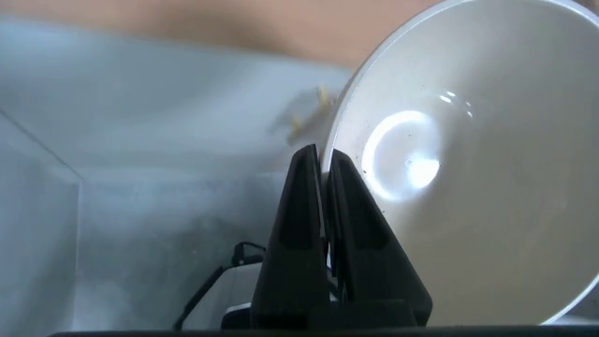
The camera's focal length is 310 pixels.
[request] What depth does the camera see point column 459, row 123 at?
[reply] 184 mm
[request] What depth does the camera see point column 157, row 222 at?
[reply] 868 mm
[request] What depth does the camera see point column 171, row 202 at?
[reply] 895 mm
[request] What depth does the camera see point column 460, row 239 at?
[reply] 190 mm
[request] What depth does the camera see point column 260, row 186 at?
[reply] 1031 mm
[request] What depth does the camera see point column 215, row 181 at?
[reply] 968 mm
